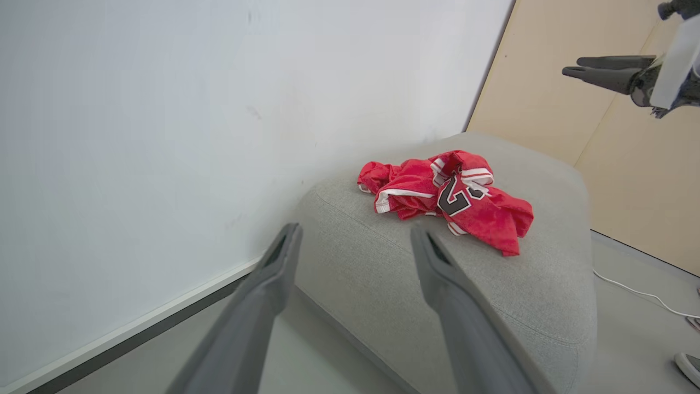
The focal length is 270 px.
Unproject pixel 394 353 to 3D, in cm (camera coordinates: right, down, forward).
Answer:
(7.8, 25.6, 46.3)

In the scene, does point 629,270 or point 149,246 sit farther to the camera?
point 629,270

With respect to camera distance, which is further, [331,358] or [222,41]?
[331,358]

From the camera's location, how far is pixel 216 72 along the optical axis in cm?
41.8

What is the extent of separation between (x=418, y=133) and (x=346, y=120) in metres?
0.50

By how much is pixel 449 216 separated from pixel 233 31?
0.45 meters

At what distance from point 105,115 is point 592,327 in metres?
0.74

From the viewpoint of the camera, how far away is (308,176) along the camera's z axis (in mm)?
709

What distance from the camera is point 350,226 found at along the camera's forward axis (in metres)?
0.48

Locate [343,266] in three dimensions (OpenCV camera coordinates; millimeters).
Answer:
(-11, 105, 483)

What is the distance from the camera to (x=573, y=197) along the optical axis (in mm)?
691

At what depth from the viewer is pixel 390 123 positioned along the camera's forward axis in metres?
0.90

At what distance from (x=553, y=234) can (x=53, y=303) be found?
2.780 ft

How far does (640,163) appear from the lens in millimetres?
1090

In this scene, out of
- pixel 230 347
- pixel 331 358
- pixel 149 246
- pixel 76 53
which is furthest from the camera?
pixel 331 358

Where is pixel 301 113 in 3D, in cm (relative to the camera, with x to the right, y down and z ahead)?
(-10.7, -21.2, 59.1)

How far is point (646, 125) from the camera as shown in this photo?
3.411 feet

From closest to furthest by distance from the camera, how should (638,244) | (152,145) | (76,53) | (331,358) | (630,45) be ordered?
(76,53) < (152,145) < (331,358) < (630,45) < (638,244)

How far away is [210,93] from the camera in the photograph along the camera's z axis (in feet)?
1.40

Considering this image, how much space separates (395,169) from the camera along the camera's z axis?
496mm

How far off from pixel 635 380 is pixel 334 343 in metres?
0.80

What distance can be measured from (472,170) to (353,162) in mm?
480

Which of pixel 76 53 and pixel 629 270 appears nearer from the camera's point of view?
pixel 76 53
